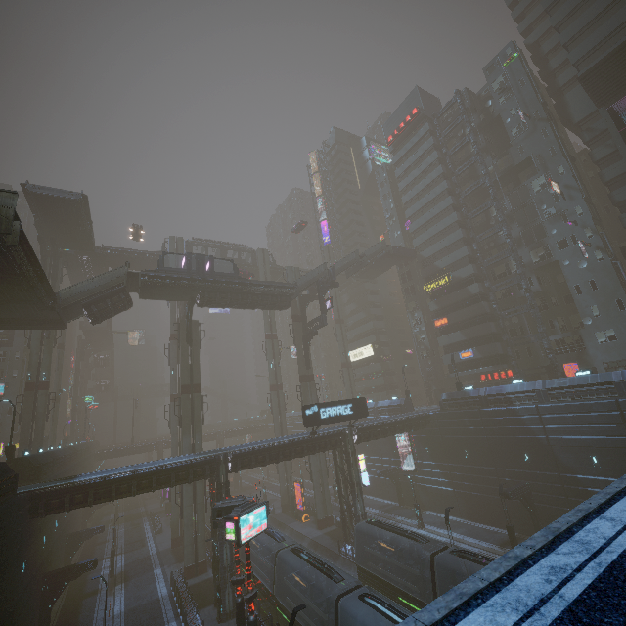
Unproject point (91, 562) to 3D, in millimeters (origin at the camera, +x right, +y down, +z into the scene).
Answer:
(-18702, 21096, 26422)

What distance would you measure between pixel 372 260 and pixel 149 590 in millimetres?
53224

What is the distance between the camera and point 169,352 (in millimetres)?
46969

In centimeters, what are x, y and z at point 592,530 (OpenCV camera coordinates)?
(471, 367, 528)

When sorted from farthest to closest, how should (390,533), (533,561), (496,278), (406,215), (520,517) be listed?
(406,215) > (496,278) > (390,533) > (520,517) > (533,561)

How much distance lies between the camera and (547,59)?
42938 mm

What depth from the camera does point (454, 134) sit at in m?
52.9

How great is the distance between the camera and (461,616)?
377cm

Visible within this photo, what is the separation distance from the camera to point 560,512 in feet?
92.1

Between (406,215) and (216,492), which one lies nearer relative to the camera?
(216,492)

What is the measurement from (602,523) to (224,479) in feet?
88.7

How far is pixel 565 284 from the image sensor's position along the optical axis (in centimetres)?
4253

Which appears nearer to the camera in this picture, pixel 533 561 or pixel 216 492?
pixel 533 561

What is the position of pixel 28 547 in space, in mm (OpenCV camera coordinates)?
(-18979, 15647, 20906)

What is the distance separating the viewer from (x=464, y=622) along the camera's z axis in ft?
12.0

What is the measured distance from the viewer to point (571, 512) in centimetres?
600

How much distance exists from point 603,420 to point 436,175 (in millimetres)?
41341

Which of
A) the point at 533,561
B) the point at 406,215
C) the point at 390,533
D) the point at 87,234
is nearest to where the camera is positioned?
the point at 533,561

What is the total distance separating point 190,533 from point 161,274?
89.4 feet

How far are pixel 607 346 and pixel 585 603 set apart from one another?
43561mm

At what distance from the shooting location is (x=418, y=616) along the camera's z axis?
380cm

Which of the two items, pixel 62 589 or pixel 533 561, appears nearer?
pixel 533 561

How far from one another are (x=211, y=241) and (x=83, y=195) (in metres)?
24.5
